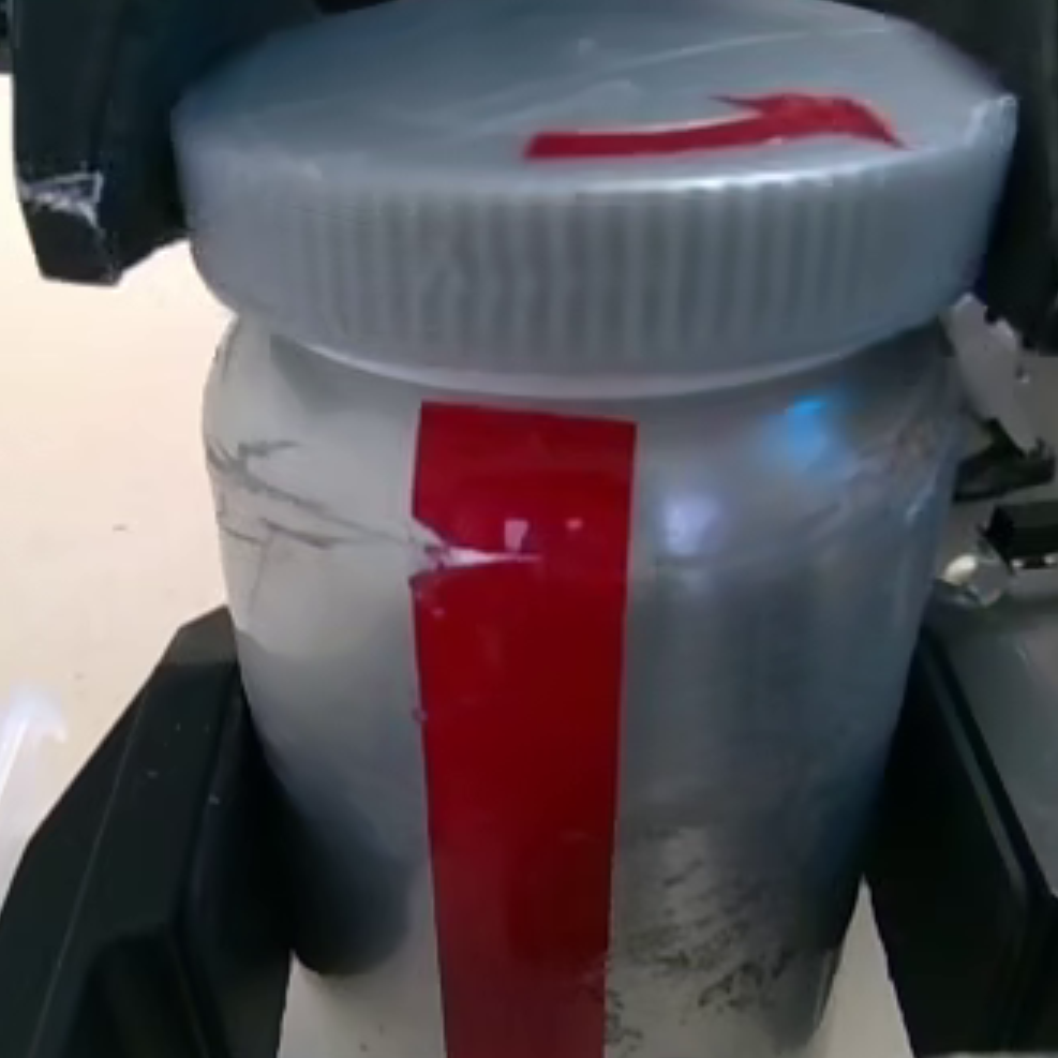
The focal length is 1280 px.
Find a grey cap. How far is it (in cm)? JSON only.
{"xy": [554, 178], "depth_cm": 6.8}
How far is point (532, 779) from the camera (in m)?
0.087
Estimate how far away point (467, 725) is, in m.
0.085
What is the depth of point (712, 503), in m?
0.076
